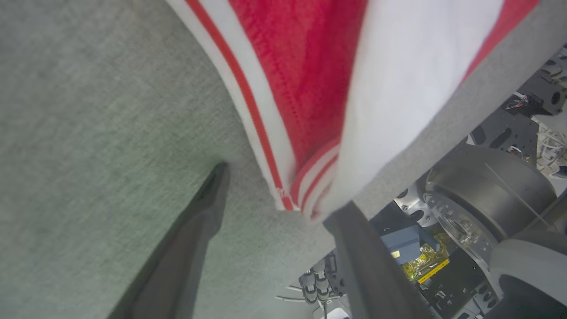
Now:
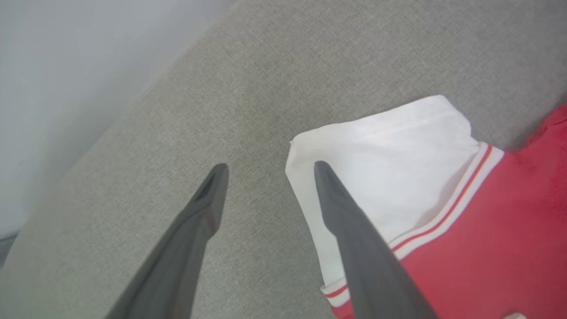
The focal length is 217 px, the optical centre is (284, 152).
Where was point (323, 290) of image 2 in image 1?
out of view
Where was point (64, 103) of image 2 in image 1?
out of view
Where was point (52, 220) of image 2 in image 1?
out of view
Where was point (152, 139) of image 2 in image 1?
out of view
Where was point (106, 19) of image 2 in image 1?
out of view
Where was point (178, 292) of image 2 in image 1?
on the gripper
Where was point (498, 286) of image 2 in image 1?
out of view
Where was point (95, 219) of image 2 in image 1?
out of view
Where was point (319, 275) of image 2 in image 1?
out of view
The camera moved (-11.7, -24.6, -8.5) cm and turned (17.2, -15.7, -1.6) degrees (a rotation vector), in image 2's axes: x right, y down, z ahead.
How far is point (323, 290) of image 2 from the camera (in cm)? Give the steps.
In image 1: out of view, so can't triangulate
Estimated depth ≈ 17.9 cm
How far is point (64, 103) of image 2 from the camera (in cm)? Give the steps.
In image 1: out of view, so can't triangulate
Estimated depth ≈ 29.3 cm
